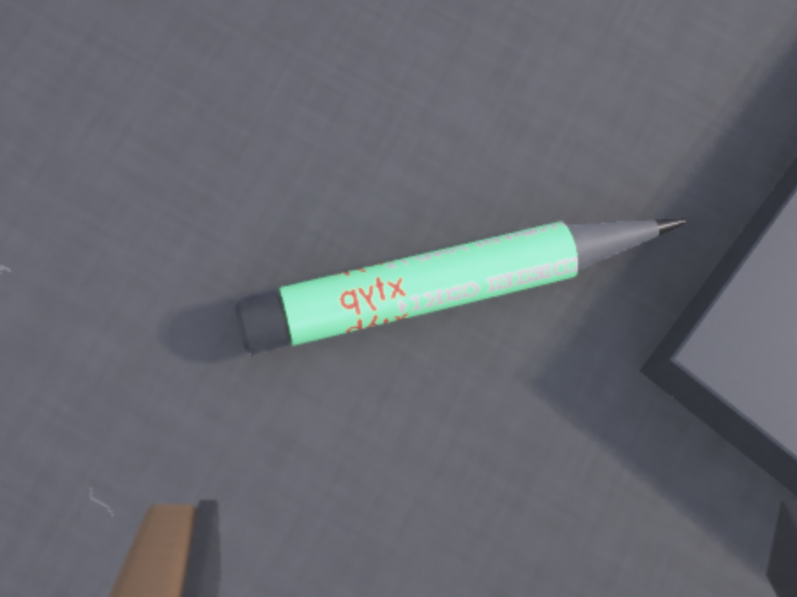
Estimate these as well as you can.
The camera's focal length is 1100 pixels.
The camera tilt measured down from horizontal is 78 deg.
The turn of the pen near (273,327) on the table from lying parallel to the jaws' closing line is 15 deg.
